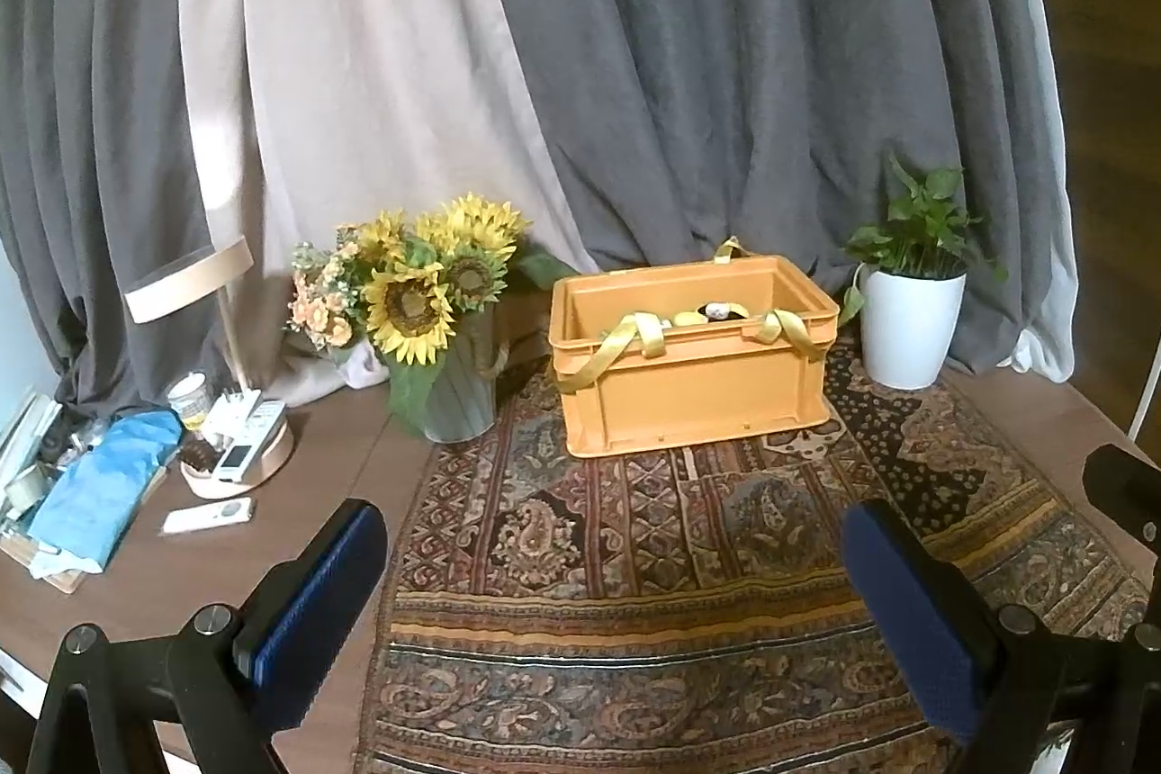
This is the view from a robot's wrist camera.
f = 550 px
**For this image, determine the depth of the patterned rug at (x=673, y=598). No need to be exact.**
418mm

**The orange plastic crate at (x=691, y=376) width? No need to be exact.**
292mm

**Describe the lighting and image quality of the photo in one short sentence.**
The scene is well lit and mostly clear, with slight softness in the details.

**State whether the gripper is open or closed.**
wide open

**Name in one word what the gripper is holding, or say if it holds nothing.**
nothing

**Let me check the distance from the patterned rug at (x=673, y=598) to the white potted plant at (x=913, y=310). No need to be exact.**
422mm

